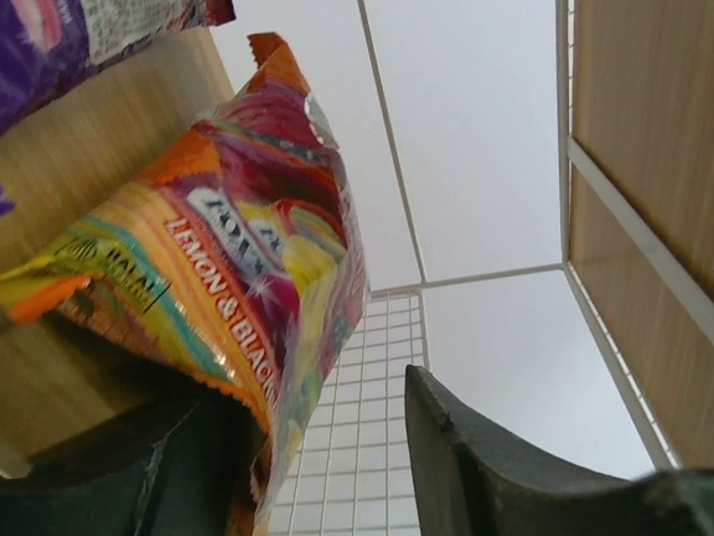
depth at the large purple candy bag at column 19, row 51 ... 8 cm
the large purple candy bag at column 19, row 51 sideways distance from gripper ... 5 cm left
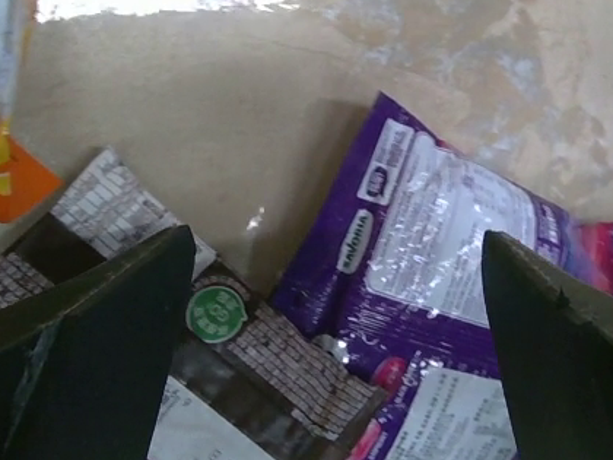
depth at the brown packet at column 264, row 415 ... 17 cm
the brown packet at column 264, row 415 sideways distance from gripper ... 2 cm left
